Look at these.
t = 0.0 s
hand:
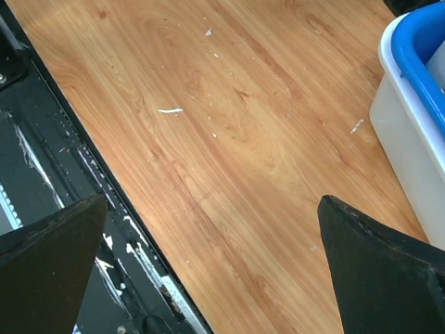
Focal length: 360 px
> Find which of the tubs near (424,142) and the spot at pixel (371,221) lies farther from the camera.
the tubs near (424,142)
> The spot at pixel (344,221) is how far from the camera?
12.1cm
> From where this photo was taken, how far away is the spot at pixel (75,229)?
12.4cm
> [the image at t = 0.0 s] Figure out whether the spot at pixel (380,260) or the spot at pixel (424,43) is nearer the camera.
the spot at pixel (380,260)
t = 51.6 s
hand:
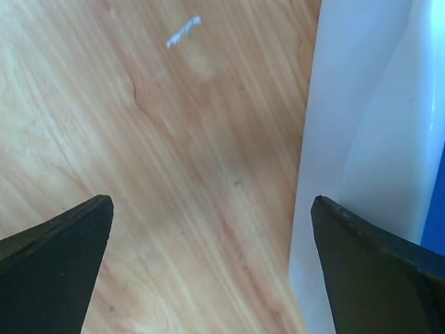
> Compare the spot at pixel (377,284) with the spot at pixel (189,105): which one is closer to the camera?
the spot at pixel (377,284)
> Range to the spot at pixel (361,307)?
9.8cm
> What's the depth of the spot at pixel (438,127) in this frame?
11.1cm
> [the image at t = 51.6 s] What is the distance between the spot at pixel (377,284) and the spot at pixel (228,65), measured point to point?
17.4cm
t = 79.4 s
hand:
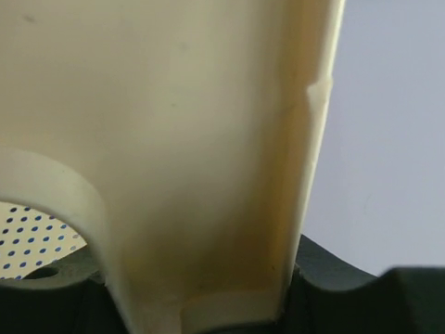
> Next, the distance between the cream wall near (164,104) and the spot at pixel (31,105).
2.5cm
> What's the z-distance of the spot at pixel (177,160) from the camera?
7.6cm
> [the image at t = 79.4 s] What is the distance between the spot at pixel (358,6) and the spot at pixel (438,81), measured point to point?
14.3cm
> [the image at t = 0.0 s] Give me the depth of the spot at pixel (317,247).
42.3cm
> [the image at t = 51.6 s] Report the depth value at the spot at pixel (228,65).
23.1cm
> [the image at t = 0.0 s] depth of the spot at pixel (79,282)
12.7cm
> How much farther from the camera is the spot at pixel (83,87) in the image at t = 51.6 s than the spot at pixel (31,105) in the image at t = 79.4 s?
15.2cm
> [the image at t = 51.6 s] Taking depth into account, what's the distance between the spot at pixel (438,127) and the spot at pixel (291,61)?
13.9cm
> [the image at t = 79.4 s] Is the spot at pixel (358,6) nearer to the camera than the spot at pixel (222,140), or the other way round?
the spot at pixel (222,140)
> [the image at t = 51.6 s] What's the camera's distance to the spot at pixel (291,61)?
23.6cm
